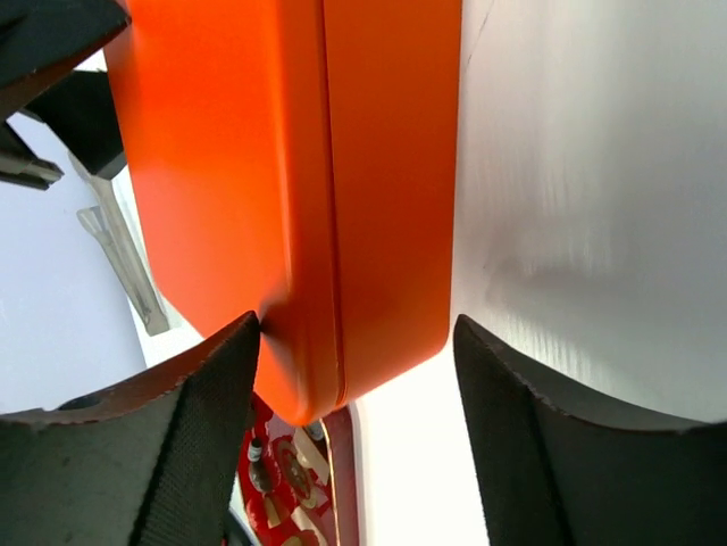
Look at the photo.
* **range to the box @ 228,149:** 135 mm
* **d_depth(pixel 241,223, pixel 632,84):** 35 mm
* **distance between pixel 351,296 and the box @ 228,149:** 58 mm
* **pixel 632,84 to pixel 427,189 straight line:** 62 mm
